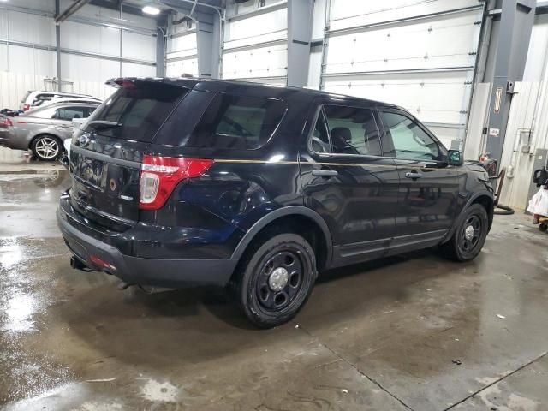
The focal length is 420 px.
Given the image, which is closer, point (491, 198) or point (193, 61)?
point (491, 198)

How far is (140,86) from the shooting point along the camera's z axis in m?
2.92

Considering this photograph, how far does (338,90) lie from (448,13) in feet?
11.1

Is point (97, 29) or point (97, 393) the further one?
point (97, 29)

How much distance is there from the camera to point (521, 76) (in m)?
7.74

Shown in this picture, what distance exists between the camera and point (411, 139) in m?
4.01

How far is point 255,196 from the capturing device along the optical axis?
2.72 metres

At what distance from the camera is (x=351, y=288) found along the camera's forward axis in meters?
3.91

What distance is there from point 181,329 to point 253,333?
1.69 ft

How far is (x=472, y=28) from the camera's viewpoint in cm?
830

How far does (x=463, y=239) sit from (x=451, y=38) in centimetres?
567

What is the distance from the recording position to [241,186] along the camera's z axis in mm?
2648

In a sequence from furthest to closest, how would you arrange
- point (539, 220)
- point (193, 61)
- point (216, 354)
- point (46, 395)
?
point (193, 61), point (539, 220), point (216, 354), point (46, 395)

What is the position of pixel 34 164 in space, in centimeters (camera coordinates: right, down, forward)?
(-559, -95, 984)

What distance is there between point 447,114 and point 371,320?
6798mm

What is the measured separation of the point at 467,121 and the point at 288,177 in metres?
7.00

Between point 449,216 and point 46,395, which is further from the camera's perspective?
point 449,216

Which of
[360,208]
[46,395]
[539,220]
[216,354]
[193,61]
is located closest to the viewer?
[46,395]

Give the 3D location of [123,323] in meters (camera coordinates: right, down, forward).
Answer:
(-1.08, 0.85, 3.03)

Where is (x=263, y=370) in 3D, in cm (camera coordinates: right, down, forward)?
(-7, 101, 258)

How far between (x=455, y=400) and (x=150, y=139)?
234cm

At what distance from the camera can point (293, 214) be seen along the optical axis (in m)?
2.96

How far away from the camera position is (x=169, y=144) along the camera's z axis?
8.20 ft
